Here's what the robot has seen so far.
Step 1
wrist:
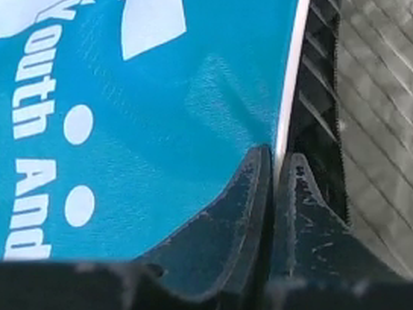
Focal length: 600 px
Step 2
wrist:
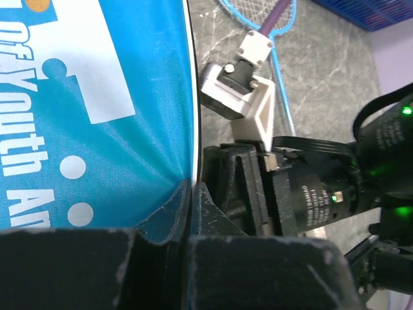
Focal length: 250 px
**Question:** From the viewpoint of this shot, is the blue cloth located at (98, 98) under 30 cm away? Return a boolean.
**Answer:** true

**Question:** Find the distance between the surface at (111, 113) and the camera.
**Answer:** 14.8 cm

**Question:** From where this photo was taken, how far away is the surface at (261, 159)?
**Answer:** 15.1 cm

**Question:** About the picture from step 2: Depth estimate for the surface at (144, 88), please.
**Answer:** 15.0 cm

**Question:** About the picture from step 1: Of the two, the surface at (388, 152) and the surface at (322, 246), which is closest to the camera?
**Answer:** the surface at (322, 246)

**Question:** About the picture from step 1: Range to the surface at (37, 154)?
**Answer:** 22.6 cm

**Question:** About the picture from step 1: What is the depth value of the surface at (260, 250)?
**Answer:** 9.2 cm

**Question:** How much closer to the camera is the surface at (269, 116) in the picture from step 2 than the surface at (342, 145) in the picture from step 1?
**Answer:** 11.8 cm

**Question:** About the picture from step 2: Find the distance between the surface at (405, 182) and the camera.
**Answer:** 14.2 cm

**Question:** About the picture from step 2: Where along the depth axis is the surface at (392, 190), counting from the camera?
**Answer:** 15.6 cm

